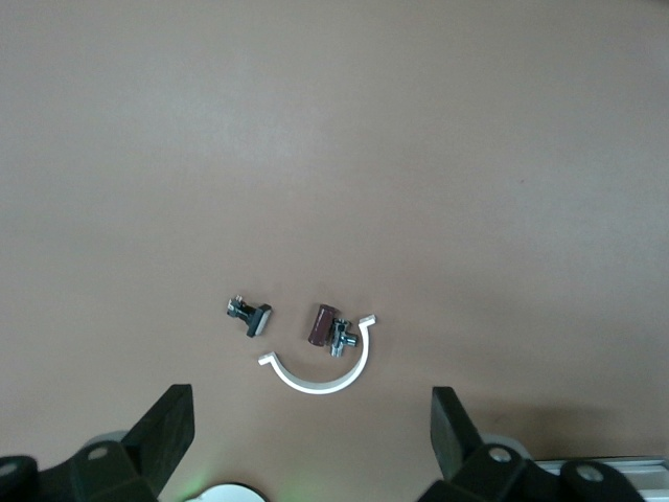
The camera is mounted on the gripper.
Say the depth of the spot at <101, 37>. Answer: 60.8 centimeters or so.
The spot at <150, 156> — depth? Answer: Its depth is about 63.0 centimeters.
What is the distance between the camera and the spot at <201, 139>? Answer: I'd estimate 62.3 centimeters.
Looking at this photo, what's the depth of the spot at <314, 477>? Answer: The depth is 69.4 centimeters.
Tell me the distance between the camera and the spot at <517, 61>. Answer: 58.4 centimeters.
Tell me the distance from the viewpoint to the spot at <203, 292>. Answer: Depth: 65.8 centimeters.
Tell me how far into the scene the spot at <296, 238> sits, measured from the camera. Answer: The spot at <296, 238> sits about 63.8 centimeters away.
